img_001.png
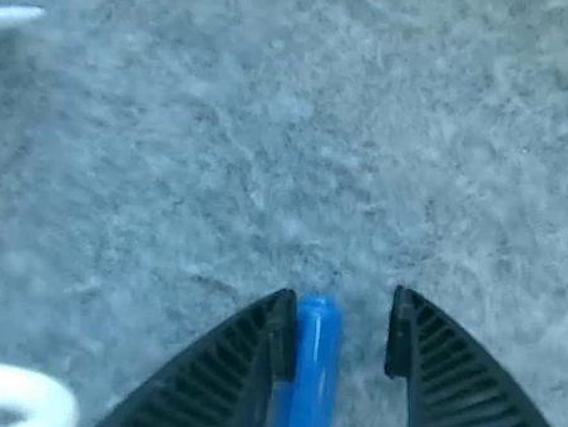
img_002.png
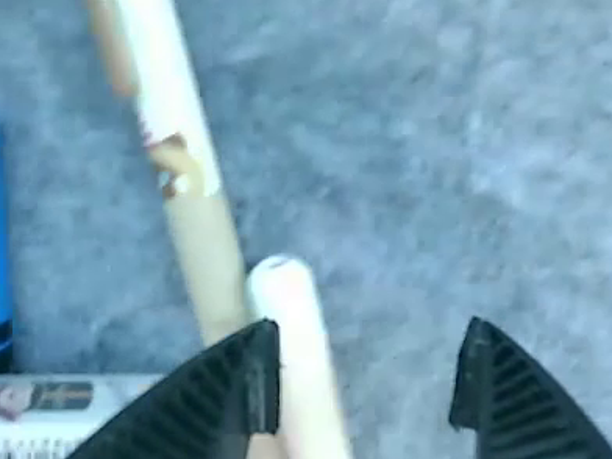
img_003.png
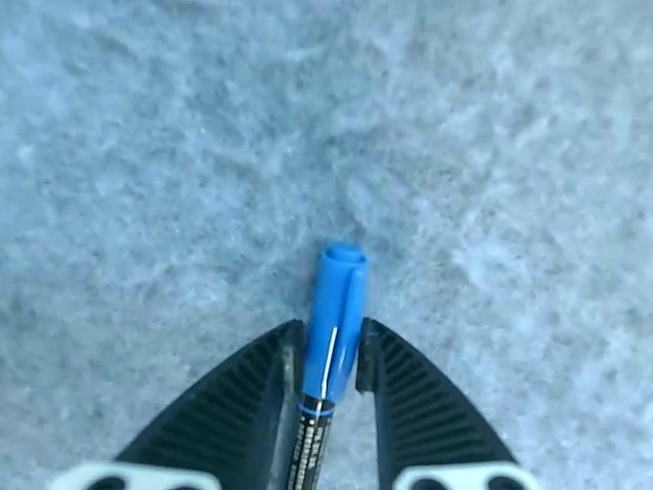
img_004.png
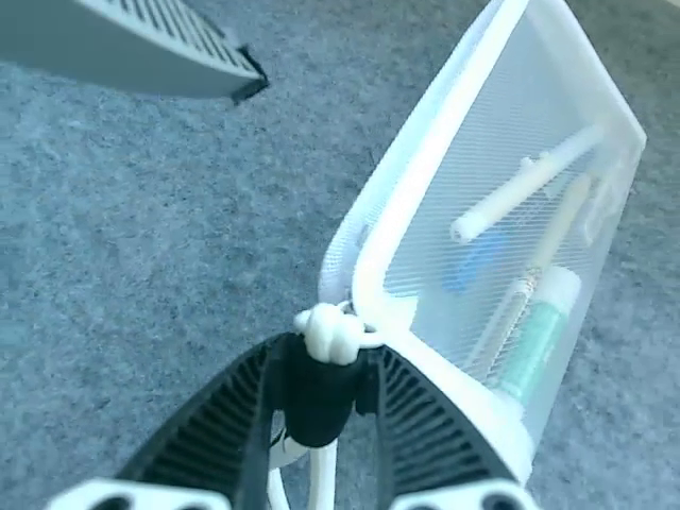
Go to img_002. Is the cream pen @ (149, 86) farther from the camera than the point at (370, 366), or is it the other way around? the point at (370, 366)
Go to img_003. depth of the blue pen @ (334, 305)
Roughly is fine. 11 centimeters
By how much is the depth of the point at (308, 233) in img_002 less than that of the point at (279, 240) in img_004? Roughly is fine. 12 centimeters
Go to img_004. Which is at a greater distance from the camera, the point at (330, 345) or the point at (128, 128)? the point at (128, 128)
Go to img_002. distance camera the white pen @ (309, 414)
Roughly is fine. 13 centimeters
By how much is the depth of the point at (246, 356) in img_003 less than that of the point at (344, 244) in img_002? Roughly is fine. 2 centimeters
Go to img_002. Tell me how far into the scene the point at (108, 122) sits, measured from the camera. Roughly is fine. 13 centimeters
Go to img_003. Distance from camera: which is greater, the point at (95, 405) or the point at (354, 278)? the point at (95, 405)
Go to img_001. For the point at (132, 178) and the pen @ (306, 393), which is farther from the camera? the point at (132, 178)
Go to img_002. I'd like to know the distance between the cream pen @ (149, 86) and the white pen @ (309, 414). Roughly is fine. 7 centimeters
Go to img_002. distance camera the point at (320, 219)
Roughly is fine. 13 centimeters
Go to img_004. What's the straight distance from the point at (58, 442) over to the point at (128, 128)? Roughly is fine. 17 centimeters
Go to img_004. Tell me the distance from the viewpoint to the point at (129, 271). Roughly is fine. 23 centimeters
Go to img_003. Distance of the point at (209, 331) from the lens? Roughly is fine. 13 centimeters
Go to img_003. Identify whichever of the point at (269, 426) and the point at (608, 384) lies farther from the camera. the point at (608, 384)
